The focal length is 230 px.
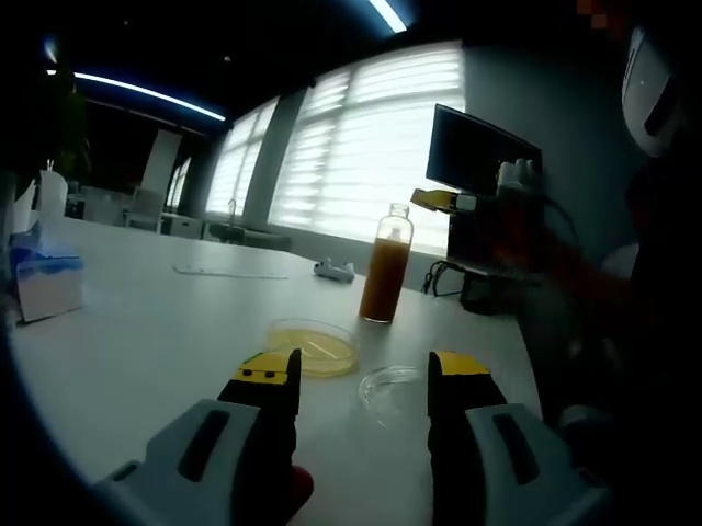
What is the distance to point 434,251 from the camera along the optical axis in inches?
52.18

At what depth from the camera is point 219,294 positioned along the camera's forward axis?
0.351m

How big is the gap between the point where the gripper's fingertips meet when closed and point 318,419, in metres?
0.075

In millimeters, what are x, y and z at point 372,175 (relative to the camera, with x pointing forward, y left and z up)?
(1658, -109, 601)

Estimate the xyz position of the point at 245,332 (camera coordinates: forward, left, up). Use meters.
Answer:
(0.249, 0.137, -0.092)

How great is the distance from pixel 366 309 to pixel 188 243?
0.788 m

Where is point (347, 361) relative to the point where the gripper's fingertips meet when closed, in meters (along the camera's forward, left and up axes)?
(0.108, 0.009, -0.062)

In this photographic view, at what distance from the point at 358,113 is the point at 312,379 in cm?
215.0

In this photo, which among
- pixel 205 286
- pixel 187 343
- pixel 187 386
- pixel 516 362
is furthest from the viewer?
pixel 205 286

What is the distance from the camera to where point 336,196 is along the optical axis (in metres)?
1.851

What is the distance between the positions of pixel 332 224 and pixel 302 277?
47.76 inches

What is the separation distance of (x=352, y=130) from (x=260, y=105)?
95.52 inches

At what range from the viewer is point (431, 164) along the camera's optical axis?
856 millimetres

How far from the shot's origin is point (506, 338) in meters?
0.394

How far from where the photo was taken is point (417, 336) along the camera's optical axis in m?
0.360

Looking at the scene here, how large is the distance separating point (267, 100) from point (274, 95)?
0.650ft

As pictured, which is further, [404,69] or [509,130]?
[404,69]

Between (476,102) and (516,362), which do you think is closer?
(516,362)

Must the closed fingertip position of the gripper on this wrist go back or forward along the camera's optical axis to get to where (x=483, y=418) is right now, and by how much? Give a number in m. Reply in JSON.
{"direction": "back", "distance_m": 0.072}

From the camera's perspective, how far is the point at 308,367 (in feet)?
0.671

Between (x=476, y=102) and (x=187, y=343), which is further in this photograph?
(x=476, y=102)

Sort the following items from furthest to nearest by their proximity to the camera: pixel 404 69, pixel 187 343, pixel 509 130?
pixel 404 69, pixel 509 130, pixel 187 343

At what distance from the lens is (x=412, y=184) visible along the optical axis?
1.454 meters

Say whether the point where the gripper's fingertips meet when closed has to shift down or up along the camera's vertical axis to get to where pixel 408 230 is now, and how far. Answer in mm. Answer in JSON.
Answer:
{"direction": "up", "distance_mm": 98}

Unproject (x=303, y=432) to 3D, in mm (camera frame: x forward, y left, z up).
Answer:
(120, 37, -118)

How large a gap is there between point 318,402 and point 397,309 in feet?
1.293

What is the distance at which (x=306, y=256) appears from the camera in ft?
6.396
